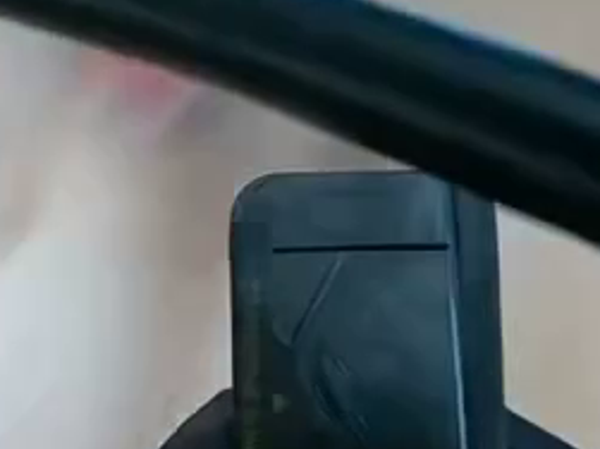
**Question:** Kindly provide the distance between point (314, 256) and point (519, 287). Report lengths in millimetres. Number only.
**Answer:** 247

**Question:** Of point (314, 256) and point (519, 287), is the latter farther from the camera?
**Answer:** Yes

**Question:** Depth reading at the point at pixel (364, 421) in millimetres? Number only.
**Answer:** 78

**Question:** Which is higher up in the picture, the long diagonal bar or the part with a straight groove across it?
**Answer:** The long diagonal bar.

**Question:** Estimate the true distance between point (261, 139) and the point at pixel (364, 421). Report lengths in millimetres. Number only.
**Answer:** 245

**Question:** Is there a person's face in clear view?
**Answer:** No, there isn't.

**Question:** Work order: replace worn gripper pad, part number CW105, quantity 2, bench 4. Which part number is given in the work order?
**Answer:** The part number is CW105.

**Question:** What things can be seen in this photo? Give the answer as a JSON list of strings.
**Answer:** ["dark bar or cable", "dark block-like part with rounded corners", "blurry pale background"]

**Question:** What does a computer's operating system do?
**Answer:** It manages the computer's hardware and lets other programs run on it.

